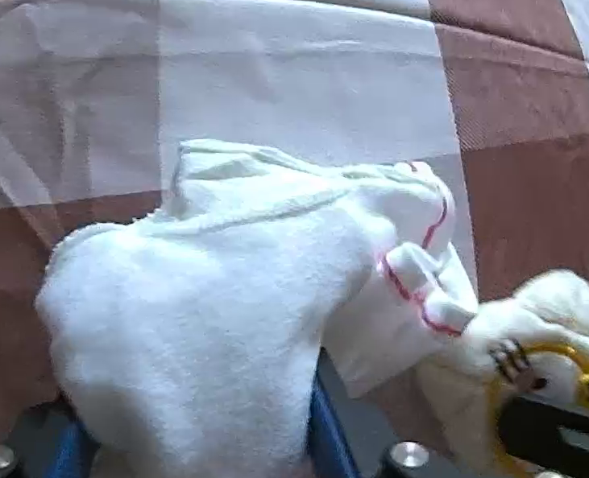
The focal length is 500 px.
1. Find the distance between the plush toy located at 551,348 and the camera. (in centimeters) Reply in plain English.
Looking through the camera, the plush toy located at 551,348 is about 12 cm away.
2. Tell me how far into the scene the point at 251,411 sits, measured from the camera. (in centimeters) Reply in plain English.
In camera coordinates, the point at 251,411 has a depth of 9 cm.
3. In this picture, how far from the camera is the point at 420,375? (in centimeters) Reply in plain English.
Measured from the camera, the point at 420,375 is 14 cm away.
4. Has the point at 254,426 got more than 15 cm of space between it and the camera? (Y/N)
N
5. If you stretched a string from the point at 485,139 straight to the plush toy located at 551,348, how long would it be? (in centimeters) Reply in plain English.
The segment joining the point at 485,139 and the plush toy located at 551,348 has a length of 9 cm.
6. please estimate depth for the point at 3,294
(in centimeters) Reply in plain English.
The distance from the camera to the point at 3,294 is 11 cm.
